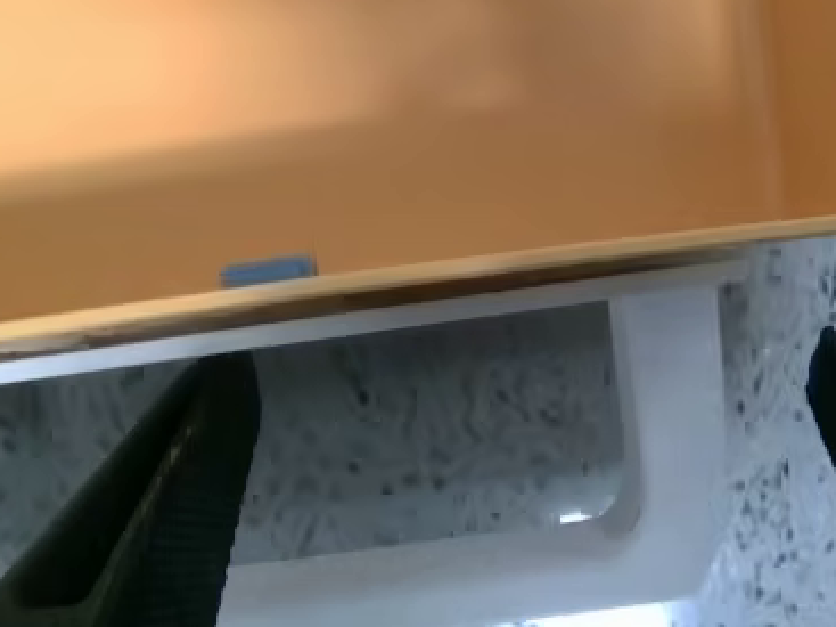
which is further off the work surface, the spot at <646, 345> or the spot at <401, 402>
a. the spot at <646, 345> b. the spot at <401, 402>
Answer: a.
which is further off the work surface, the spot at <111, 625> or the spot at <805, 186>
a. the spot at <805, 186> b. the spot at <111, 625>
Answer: b.
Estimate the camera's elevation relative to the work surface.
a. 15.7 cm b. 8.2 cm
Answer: a.
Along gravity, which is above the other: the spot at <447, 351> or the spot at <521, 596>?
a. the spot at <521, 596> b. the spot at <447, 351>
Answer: a.
